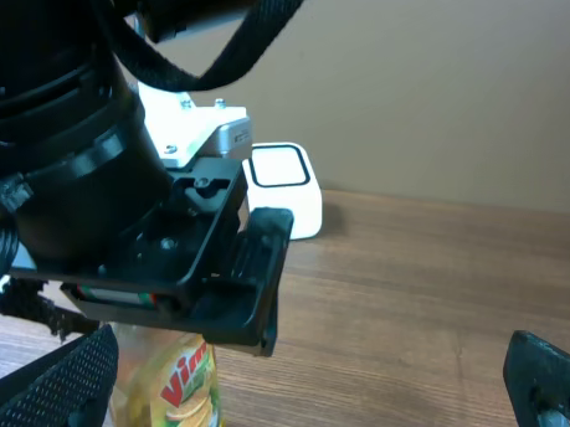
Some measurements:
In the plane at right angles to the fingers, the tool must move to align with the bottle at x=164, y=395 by 7.3 cm left and 9.8 cm down.
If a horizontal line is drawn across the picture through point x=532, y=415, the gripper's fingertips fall above it.
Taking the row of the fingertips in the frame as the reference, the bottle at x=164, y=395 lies below it.
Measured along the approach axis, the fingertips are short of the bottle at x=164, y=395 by 6.9 cm.
